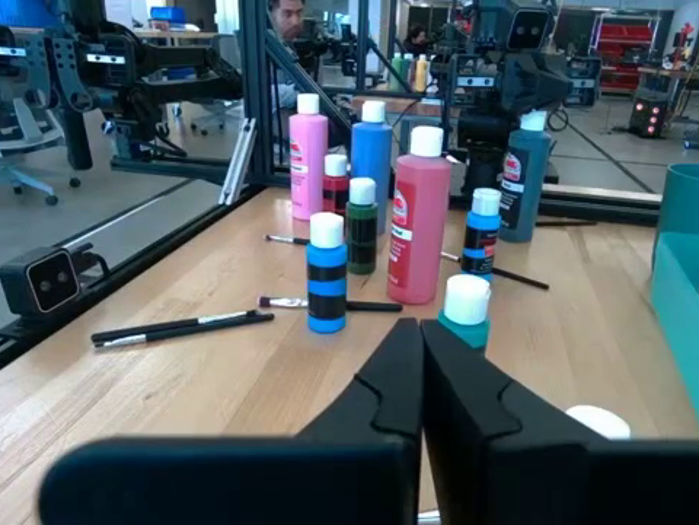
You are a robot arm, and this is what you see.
Direction to move the gripper sideways, away from the green bottle at (x=361, y=190): right.
In image terms, the vertical direction the blue bottle at (x=326, y=250) must move to reach the pink-red bottle at (x=424, y=169) is up.
The correct sideways move for the gripper to line up with the blue bottle at (x=326, y=250) is to the left.
The correct sideways move for the gripper to line up with the pink-red bottle at (x=424, y=169) is to the right.
